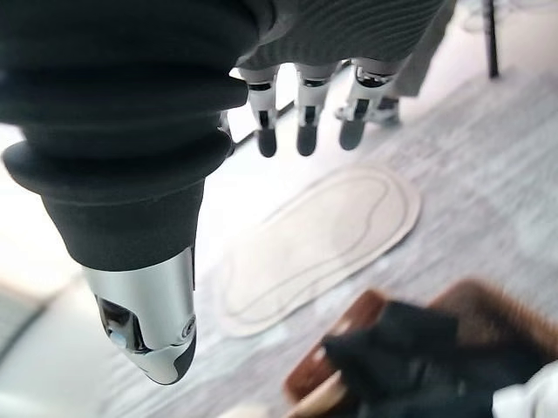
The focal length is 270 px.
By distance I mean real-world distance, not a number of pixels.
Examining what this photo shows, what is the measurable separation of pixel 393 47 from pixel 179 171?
0.336 ft

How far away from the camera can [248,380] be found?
0.681 m

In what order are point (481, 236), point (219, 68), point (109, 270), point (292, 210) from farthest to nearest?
point (292, 210), point (481, 236), point (109, 270), point (219, 68)

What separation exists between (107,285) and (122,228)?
0.127ft

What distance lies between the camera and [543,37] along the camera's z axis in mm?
762

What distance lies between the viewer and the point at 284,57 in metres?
0.105

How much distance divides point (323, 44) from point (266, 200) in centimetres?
103.5

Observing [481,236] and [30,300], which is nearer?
[481,236]

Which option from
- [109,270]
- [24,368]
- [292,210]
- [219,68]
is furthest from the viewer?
[24,368]

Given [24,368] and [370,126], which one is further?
[24,368]

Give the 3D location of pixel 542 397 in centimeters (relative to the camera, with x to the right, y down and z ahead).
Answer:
(22.5, 14.4, 21.6)

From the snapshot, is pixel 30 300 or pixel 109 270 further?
pixel 30 300

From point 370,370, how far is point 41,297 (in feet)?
7.291

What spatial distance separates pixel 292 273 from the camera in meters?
0.806

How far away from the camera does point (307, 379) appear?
48.1cm

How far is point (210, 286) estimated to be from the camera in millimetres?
1010

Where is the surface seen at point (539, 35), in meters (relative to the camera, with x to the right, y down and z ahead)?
(0.798, -0.548, 0.776)

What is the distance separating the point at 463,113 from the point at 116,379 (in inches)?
57.09

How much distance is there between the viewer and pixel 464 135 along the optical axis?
2.416 feet

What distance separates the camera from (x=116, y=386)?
0.987 metres

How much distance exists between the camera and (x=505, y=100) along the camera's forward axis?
0.723 m

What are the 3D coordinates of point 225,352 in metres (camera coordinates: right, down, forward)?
(-0.119, 0.373, 0.781)

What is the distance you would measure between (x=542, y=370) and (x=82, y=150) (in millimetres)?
463
